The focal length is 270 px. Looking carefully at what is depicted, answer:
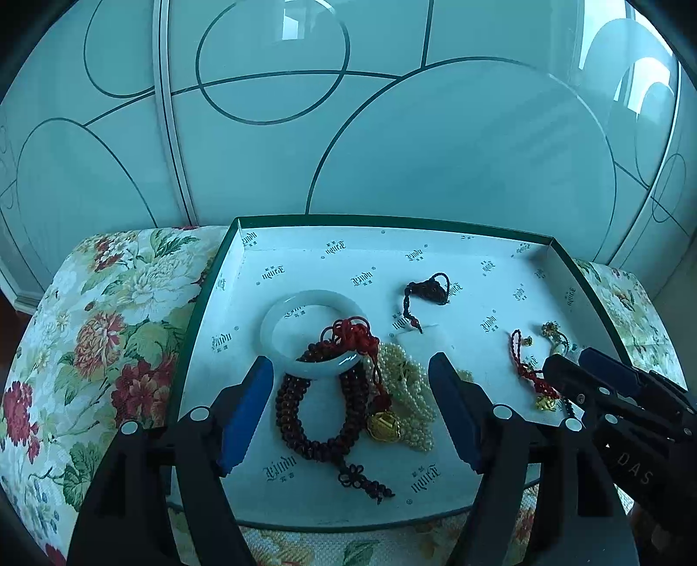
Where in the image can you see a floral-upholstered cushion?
(109, 327)

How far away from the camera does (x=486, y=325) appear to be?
0.617 feet

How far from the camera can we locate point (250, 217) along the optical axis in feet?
0.682

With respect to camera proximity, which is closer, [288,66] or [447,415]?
[447,415]

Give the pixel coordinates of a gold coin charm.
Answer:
[383, 425]

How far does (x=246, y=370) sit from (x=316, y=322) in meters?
0.058

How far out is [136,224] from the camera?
0.293m

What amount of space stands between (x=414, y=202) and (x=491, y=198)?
0.322ft

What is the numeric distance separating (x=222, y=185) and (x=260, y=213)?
5.8cm

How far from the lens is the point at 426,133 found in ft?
0.754

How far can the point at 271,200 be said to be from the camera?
0.941 feet

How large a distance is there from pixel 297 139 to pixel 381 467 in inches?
10.99

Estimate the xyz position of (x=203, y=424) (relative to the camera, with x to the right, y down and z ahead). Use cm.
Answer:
(-4.3, 4.1, 6.2)

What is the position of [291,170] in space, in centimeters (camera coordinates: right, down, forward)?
(-6.0, -12.0, 26.1)

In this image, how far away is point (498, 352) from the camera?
171 millimetres

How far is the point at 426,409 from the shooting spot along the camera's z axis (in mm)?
132

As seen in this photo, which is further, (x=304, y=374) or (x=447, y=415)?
(x=304, y=374)

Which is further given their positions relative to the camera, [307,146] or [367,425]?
[307,146]

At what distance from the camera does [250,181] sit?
26.8cm
